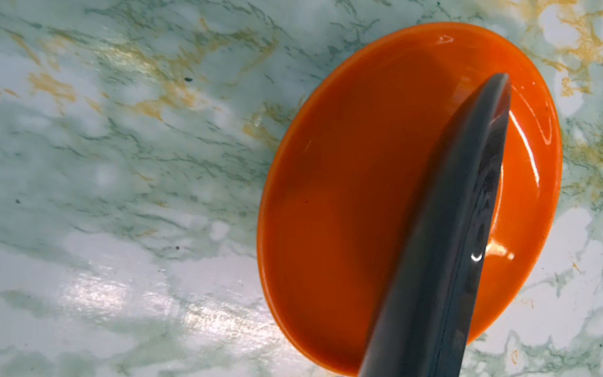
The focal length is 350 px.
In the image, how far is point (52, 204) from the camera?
0.485 ft

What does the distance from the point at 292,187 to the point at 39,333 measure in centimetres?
11.9

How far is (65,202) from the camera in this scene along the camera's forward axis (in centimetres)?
14.8

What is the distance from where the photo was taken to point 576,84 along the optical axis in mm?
179

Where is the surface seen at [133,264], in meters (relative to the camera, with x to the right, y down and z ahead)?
(-0.068, 0.030, 0.159)

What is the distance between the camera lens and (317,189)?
0.138 meters

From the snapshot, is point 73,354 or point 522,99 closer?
point 522,99

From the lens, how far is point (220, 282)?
16.8cm

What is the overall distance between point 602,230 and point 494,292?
0.112 meters

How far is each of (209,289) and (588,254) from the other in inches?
9.57

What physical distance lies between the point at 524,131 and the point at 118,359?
207mm

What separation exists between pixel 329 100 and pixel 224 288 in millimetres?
96

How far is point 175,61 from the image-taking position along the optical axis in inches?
5.61

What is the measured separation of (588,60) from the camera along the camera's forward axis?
0.580 ft

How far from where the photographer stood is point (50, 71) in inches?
5.39

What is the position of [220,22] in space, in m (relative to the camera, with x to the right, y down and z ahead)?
(-0.029, -0.059, 0.142)

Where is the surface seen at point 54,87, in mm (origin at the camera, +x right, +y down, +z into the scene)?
(-84, -32, 138)

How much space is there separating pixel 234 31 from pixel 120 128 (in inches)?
2.18

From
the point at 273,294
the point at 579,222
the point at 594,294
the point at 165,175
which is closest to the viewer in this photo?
the point at 273,294

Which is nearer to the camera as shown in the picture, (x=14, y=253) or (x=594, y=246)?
(x=14, y=253)

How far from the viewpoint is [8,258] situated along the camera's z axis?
0.150 meters

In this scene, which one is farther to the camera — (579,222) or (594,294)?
(594,294)

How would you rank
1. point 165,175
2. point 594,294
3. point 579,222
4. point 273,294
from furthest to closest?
1. point 594,294
2. point 579,222
3. point 165,175
4. point 273,294
